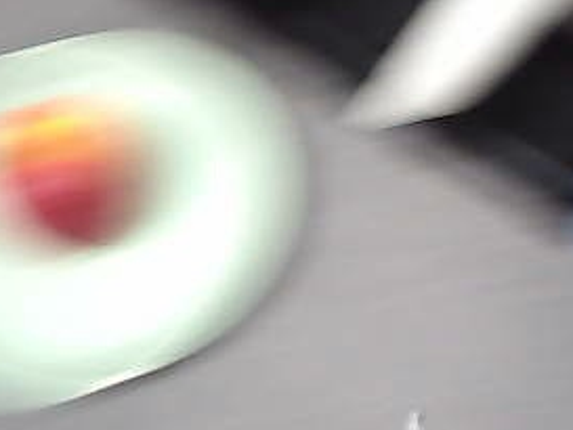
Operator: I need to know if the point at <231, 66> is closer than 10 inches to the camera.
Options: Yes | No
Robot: No
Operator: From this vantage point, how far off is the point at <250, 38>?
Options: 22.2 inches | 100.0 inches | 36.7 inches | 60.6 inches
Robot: 22.2 inches
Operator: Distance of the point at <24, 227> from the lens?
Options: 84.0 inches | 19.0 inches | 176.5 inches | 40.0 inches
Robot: 19.0 inches
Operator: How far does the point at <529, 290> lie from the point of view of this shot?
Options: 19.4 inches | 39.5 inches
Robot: 19.4 inches
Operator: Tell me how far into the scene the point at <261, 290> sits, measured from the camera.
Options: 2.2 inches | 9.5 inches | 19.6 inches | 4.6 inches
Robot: 19.6 inches
